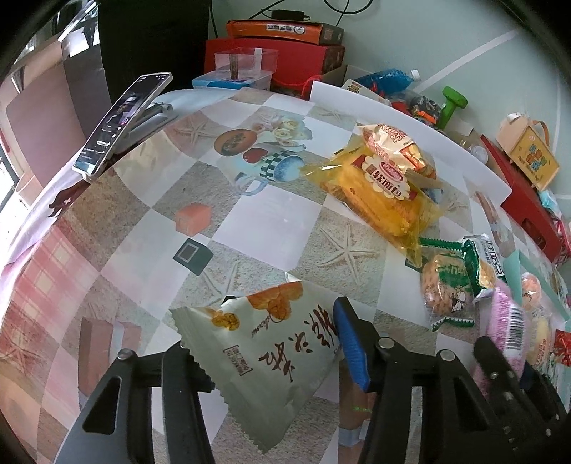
Query: How far does the camera sit from the spot at pixel <319, 106>? Use a full sentence.
Result: The z-distance from the camera to the spot at pixel <319, 106> is 26 cm.
Query: What is the depth value of the spot at pixel <136, 321>? Use a full sentence.
Result: The spot at pixel <136, 321> lies at roughly 11 cm from the camera.
Query: So how far away from us is the spot at pixel <373, 145> in this picture? Use a full sentence.
Result: The distance between the lens and the spot at pixel <373, 145> is 20 cm.
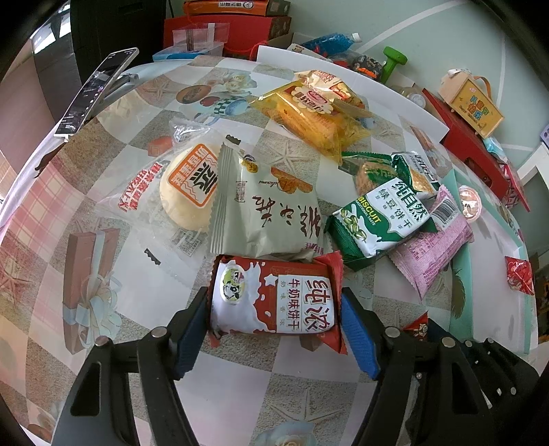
Query: How far does the camera sit from the spot at pixel <363, 173>? Use a full sentence.
Result: The z-distance from the camera to the spot at pixel <363, 173> is 17 cm.
Query: What is the depth value of the spot at pixel <223, 145>? Use a full sentence.
Result: The spot at pixel <223, 145> lies at roughly 11 cm from the camera.
Query: So how far away from us is the spot at pixel <364, 215> in this picture? Use a full sentence.
Result: The distance between the lens and the spot at pixel <364, 215> is 13 cm.
